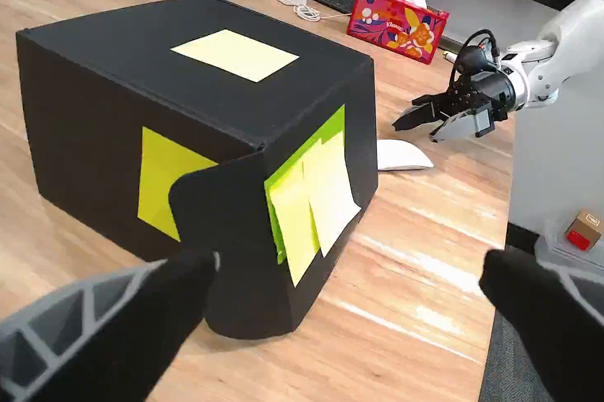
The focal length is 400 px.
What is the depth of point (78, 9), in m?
0.693
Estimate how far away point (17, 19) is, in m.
0.595
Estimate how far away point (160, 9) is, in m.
0.357
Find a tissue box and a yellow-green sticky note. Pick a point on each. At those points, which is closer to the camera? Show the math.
Tissue box: pixel (406, 28), depth ≈ 97.3 cm
Yellow-green sticky note: pixel (167, 160), depth ≈ 25.0 cm
Depths: 25.0 < 97.3
Closer: yellow-green sticky note
